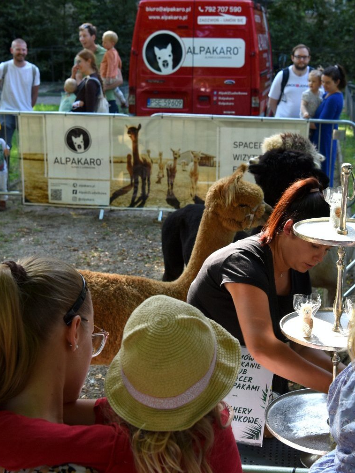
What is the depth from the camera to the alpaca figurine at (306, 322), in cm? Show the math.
Edges: (306, 303), (306, 337)
Real size across the view: about 13.2 cm
Size in the image = 337 - 303 = 34 px
Focal length: about 690 px
Distance from the camera = focal length * real size / size in the image = 690 * 13.2 / 34 = 267.9 cm
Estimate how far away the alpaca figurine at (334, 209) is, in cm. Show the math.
Edges: (333, 187), (333, 227)
Real size across the view: about 15.2 cm
Size in the image = 227 - 187 = 40 px
Distance from the camera = focal length * real size / size in the image = 690 * 15.2 / 40 = 262.2 cm
